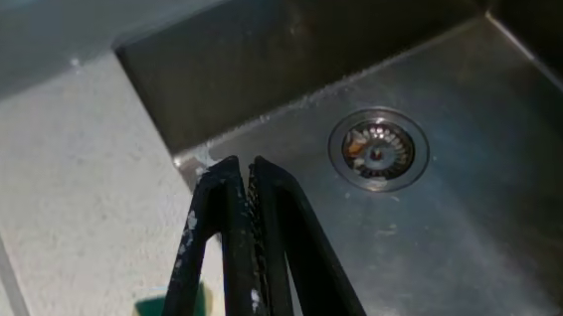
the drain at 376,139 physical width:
11 centimetres
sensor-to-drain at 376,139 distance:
77 centimetres
